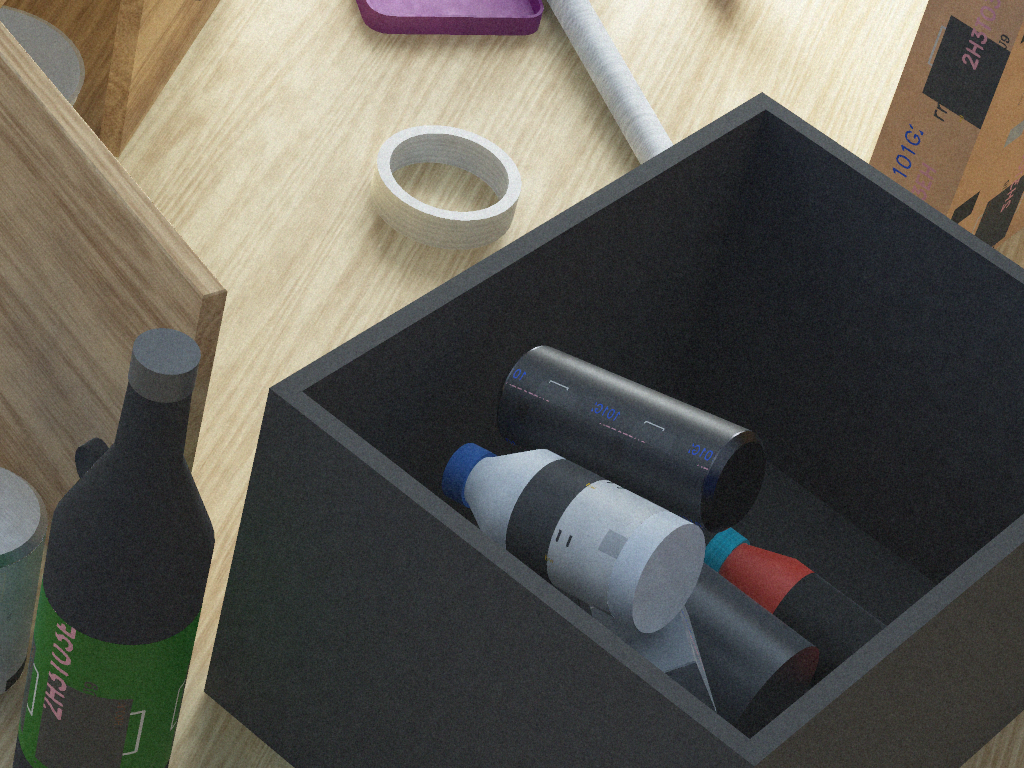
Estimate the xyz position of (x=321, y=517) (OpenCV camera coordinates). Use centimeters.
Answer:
(-9.2, 6.4, 152.8)

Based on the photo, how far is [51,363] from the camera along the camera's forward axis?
1639mm

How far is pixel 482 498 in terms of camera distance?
1.554 meters

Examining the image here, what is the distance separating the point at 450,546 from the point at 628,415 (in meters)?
0.129

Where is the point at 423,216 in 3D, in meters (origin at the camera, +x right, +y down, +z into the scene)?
(-0.054, -0.103, 1.946)

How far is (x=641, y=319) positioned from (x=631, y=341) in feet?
0.051

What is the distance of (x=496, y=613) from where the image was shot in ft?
4.827

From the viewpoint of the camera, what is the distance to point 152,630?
4.809ft

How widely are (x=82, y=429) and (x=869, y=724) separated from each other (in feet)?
1.414

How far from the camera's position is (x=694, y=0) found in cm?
221.5

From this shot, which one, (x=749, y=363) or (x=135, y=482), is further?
(x=749, y=363)

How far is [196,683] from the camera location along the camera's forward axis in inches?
65.35

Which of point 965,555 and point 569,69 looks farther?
point 569,69

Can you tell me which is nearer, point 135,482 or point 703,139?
point 135,482

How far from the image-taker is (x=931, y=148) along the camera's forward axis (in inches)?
76.09

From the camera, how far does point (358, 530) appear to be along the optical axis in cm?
151.3

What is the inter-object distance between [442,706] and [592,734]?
0.096m
